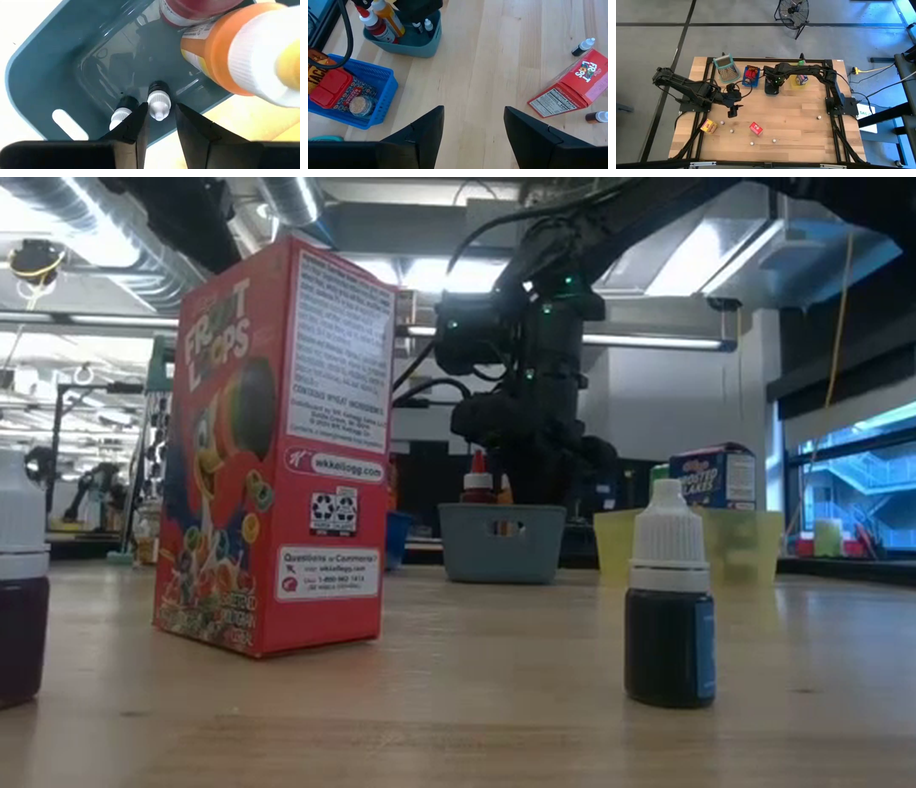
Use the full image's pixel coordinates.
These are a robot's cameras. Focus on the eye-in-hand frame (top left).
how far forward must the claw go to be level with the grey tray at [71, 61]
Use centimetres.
Estimated 3.4 centimetres.
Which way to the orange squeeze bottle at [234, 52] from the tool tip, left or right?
Right, no doubt.
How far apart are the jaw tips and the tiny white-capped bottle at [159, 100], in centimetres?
About 0.8 centimetres from the tiny white-capped bottle at [159, 100].
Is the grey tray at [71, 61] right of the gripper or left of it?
Easy: left.
